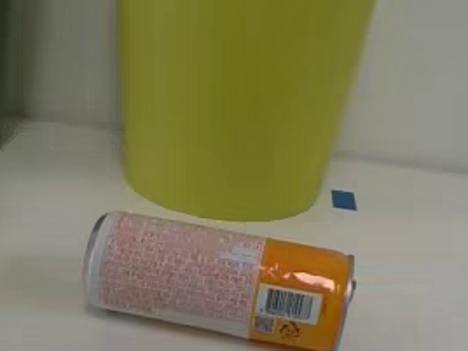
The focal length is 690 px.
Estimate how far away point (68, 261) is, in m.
0.42
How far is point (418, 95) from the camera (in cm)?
62.0
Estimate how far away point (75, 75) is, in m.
0.62
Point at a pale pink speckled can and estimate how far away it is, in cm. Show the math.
Position in the image: (220, 280)
Edges: (87, 255), (349, 308)
Span in the image = √((349 − 87)² + (308 − 255)²) = 267 px
True span ≈ 13.2 cm
Depth = focal length × true span ÷ span in the image = 690 × 13.2 ÷ 267 = 34.1 cm
